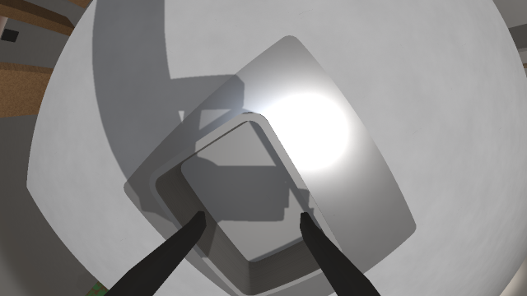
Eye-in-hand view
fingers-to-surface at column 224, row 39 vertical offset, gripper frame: up by 15.0 cm
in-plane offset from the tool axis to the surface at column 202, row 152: left by 4.8 cm, up by 4.3 cm
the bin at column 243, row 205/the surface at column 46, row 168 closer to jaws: the bin
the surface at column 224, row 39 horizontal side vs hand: left
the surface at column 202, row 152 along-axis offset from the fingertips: 4.4 cm
